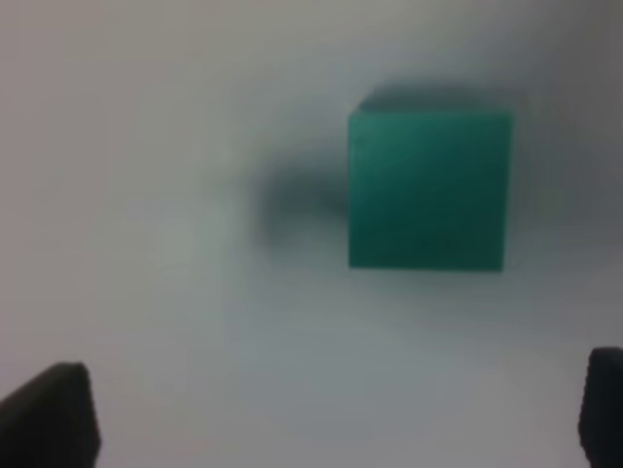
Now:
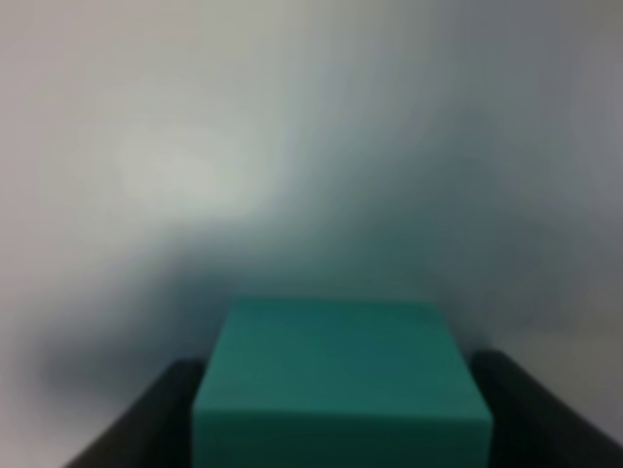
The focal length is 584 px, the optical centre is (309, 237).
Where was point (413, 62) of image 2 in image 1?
out of view
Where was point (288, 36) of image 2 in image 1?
out of view
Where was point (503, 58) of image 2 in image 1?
out of view
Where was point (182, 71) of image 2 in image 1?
out of view
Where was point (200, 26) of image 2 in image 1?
out of view
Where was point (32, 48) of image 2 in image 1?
out of view
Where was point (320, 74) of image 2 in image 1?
out of view
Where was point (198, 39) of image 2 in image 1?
out of view
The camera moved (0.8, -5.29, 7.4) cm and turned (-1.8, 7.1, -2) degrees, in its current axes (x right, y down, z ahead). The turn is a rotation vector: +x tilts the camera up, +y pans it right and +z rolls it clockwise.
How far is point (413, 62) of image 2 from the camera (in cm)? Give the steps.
In image 1: out of view, so can't triangulate
Estimated depth ≈ 9.8 cm
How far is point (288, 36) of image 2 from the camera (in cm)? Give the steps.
In image 1: out of view, so can't triangulate
Estimated depth ≈ 9.8 cm
